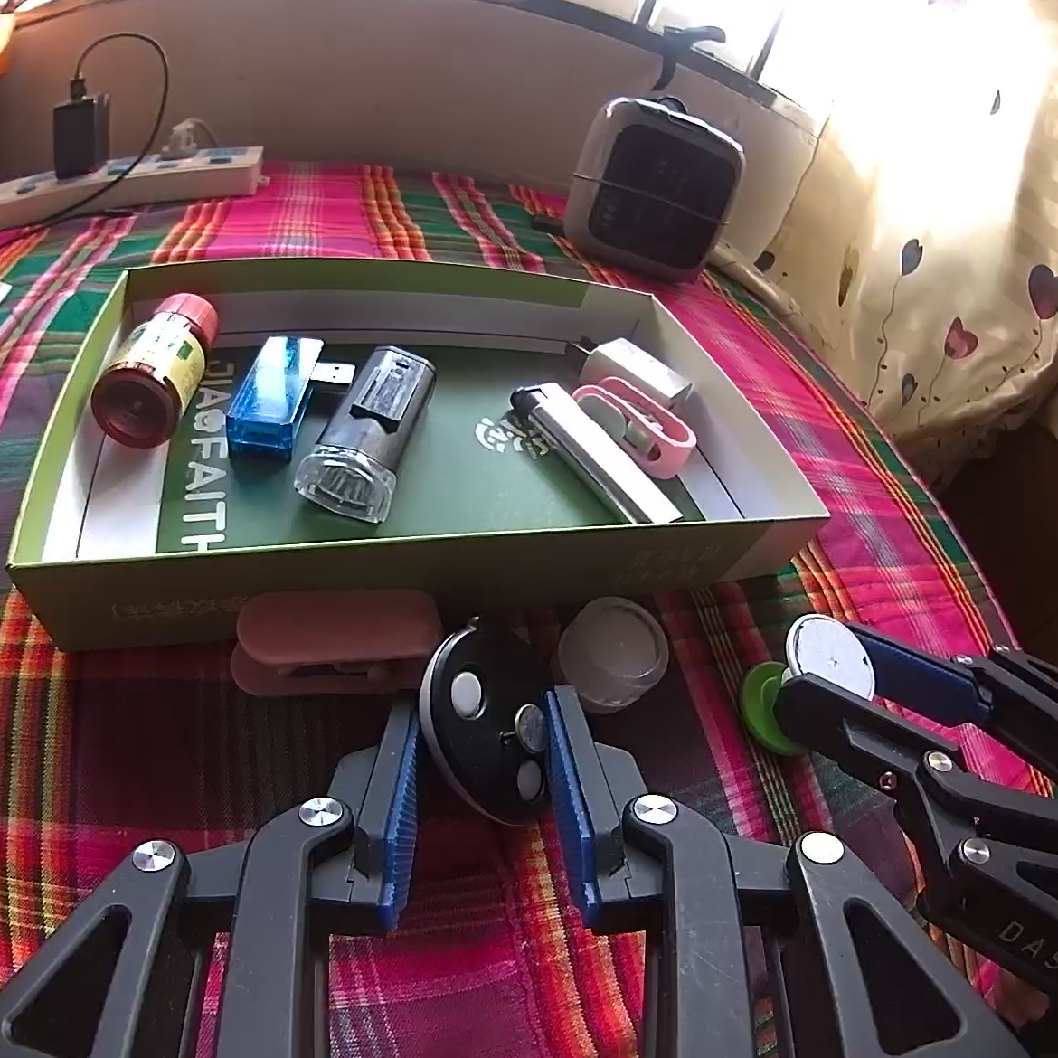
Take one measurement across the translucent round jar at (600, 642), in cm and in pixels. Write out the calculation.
Physical span ≈ 2.7 cm
Edges: (576, 615), (645, 692)
Span in pixels = √((645 - 576)² + (692 - 615)²) = 103 px
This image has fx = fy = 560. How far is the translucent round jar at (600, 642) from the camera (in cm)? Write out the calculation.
Distance = focal length × physical span / span in pixels = 560 × 2.7 / 103 = 14.7 cm
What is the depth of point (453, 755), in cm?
10.1
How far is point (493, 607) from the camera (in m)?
0.149
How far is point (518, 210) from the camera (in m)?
0.413
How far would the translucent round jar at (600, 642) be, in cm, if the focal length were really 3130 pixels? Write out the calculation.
Distance = focal length × physical span / span in pixels = 3130 × 2.7 / 103 = 82.0 cm
